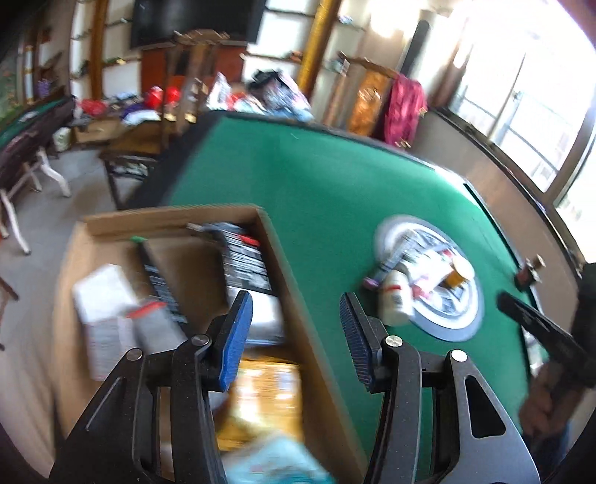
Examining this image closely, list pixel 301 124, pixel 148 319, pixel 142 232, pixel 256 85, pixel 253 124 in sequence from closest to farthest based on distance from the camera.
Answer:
pixel 148 319 → pixel 142 232 → pixel 253 124 → pixel 301 124 → pixel 256 85

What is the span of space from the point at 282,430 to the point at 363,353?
107mm

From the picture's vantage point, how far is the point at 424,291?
242 millimetres

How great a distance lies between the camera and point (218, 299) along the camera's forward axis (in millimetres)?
199

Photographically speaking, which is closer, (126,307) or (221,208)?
(126,307)

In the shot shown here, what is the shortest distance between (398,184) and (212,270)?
16.49 inches

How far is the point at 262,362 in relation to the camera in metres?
0.151

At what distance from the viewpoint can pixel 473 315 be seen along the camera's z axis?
0.264 m

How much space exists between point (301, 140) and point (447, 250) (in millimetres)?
379

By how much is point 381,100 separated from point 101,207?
6.052ft

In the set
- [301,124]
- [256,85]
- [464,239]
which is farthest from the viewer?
[256,85]

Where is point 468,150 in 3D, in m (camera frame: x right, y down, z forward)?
(1.266, -0.677, 1.227)

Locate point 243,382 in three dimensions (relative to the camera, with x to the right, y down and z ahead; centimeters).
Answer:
(-3.5, 9.4, 13.3)

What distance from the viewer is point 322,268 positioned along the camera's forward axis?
0.264 metres

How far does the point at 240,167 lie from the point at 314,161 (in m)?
0.150

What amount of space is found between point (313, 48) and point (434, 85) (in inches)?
43.48

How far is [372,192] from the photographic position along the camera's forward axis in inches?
15.92

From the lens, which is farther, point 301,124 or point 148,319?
point 301,124

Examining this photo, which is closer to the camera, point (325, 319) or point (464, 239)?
point (325, 319)

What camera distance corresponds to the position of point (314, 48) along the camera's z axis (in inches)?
57.20

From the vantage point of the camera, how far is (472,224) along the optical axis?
451 mm

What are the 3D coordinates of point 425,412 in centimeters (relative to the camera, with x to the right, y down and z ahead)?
(14.0, 18.1, 16.6)

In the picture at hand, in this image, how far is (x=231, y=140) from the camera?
0.417 metres
